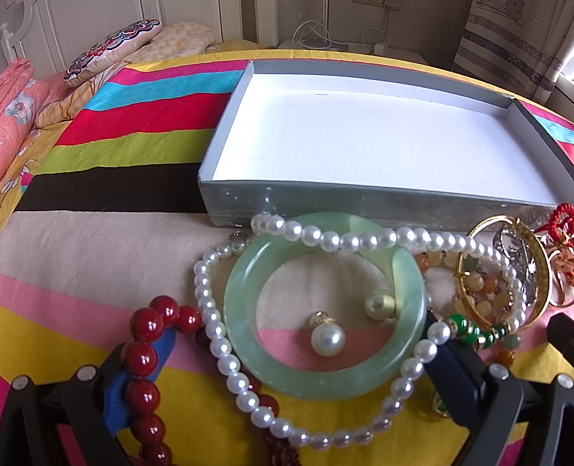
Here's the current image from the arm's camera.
point (x=378, y=327) distance from viewpoint (centimeters): 11.2
point (x=155, y=285) distance to camera (centimeters): 12.7
deeper of point (x=238, y=455) and point (x=117, y=177): point (x=117, y=177)
camera-to-point (x=90, y=306) distance (centimeters): 11.8
point (x=136, y=109)-point (x=284, y=145) closer to camera: point (x=284, y=145)
point (x=90, y=306)–point (x=117, y=177) distance (centimeters): 10.2
